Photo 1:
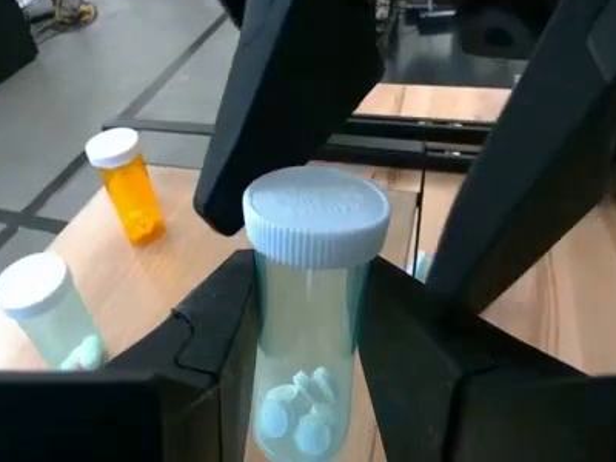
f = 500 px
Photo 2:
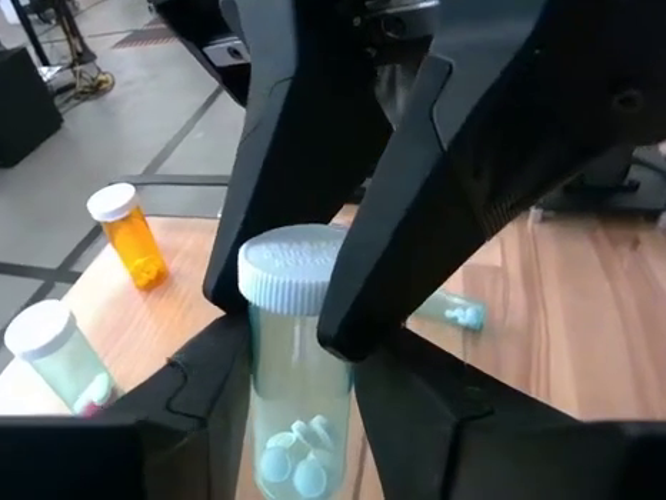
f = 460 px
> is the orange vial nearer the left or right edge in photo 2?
Left
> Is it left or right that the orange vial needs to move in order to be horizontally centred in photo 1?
Right
